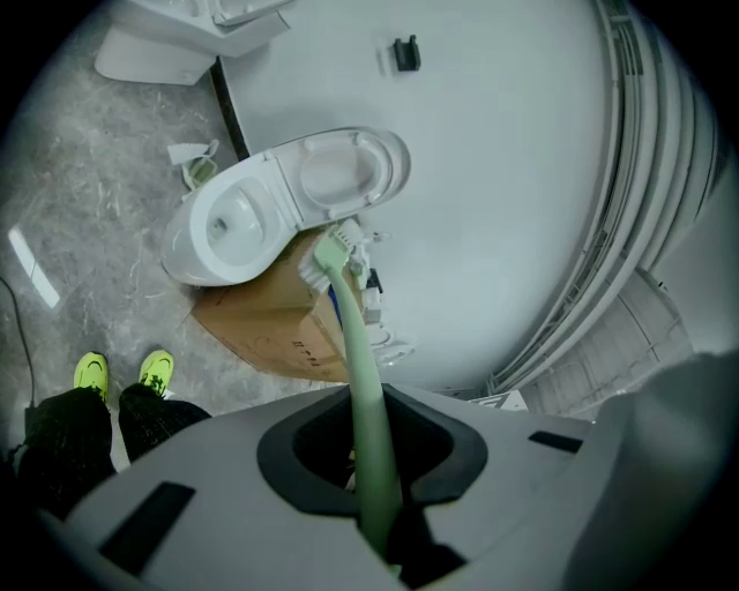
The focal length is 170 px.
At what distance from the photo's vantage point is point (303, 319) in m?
0.509

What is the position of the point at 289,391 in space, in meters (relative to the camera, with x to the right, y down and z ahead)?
(-0.655, 0.765, 1.225)

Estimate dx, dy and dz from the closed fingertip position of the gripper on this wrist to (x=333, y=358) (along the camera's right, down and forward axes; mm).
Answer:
(-158, 192, 554)

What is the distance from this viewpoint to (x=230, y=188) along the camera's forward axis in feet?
1.728

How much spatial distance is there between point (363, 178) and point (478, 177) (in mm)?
679

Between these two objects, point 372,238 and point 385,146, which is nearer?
point 385,146

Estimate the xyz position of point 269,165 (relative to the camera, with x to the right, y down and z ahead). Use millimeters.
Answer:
(-419, -547, 559)

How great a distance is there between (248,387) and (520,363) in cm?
318.5

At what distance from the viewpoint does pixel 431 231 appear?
1.049 metres

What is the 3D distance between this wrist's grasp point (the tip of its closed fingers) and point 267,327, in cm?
58.2

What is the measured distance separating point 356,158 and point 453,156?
0.540m

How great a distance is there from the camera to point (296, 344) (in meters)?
0.613

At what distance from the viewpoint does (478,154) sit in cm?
70.9

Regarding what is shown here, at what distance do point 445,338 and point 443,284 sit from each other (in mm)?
807

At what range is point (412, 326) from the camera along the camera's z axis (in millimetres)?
1718

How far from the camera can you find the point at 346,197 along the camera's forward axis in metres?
0.762

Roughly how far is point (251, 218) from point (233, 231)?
4.11 inches

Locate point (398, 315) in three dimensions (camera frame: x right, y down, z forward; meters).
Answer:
(0.266, 0.176, 1.617)

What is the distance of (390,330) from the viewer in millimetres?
1475

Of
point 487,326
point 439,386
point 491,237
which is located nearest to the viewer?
point 491,237

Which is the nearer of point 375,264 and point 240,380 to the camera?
point 240,380

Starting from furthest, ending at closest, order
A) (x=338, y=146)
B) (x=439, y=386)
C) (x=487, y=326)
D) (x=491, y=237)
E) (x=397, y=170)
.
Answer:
(x=439, y=386), (x=487, y=326), (x=491, y=237), (x=397, y=170), (x=338, y=146)

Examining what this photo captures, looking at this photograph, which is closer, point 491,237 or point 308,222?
point 308,222

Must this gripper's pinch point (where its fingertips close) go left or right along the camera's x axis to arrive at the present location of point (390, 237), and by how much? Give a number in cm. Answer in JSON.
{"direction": "right", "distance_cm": 12.3}

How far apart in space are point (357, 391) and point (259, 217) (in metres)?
0.899

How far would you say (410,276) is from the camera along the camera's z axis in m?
1.303

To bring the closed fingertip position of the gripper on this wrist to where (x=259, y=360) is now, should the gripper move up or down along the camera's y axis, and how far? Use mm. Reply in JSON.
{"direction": "down", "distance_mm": 287}
